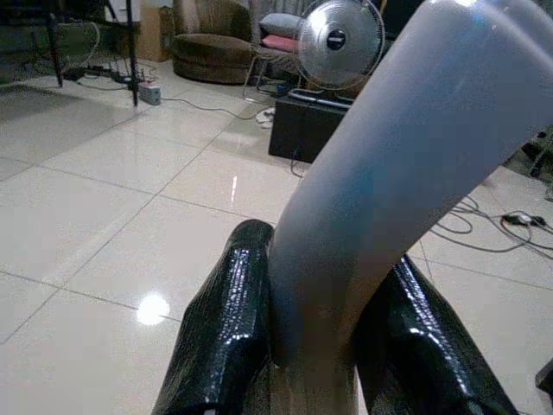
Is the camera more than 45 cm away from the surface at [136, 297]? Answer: Yes
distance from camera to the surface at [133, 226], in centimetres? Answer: 109.4 cm
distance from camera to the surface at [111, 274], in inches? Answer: 36.0 in
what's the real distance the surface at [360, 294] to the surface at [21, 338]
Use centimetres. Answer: 91.0 cm
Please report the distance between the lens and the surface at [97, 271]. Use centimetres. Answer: 91.6 cm
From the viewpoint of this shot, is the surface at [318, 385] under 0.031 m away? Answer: No
